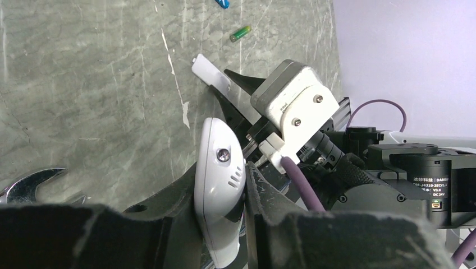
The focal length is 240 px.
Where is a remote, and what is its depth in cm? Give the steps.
Position in the image: (220, 185)
Edges: (194, 191), (242, 195)
Size in the image = sqrt((242 - 194)**2 + (195 - 191)**2) = 48 px
Actual size ~ 2.0 cm
Depth = focal length * actual size / size in the image = 240 * 2.0 / 48 = 10.0 cm
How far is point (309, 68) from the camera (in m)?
0.145
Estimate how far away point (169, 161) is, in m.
0.270
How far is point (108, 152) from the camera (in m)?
0.219
